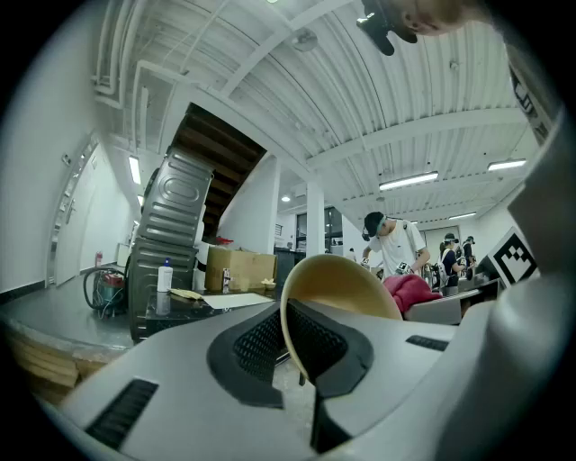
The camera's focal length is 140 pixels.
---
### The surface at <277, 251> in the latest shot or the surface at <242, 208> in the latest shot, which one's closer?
the surface at <277, 251> in the latest shot

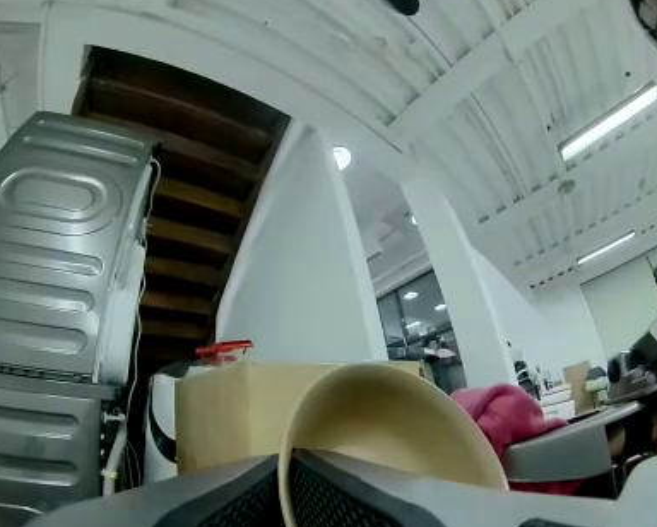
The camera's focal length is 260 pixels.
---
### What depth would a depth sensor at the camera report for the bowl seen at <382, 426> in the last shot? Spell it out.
thirteen centimetres

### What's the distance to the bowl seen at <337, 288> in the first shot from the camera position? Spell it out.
fourteen centimetres

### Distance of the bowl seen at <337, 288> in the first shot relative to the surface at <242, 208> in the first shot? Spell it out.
two hundred thirty centimetres

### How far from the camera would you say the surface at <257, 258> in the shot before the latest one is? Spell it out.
one hundred twenty-four centimetres

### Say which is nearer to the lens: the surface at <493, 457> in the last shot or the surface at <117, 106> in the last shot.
the surface at <493, 457> in the last shot

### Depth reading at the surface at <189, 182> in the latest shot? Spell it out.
one hundred fifty-six centimetres

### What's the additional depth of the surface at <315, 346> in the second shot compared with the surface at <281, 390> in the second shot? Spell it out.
seventy-three centimetres

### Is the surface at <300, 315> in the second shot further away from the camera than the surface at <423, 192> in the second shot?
no

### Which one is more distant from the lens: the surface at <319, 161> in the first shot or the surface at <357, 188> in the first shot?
the surface at <357, 188> in the first shot

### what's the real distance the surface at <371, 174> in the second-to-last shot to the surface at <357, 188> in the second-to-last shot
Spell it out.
sixty centimetres

